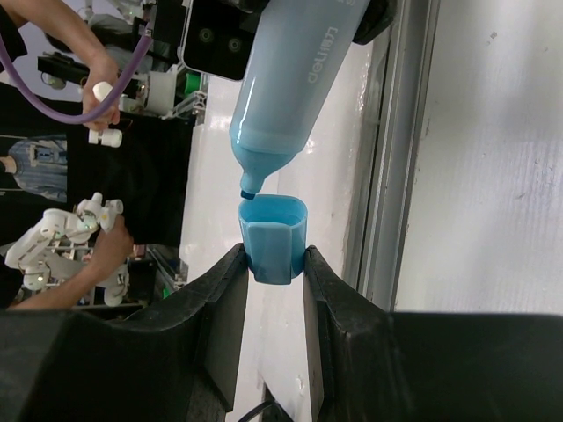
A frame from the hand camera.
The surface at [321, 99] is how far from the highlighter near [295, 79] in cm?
1.0
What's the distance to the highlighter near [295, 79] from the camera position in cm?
8.3
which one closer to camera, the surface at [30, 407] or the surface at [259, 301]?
surface at [30, 407]
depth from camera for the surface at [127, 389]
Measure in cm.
4.6
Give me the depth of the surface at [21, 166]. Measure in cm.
77.6
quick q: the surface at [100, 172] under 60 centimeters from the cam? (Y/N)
N
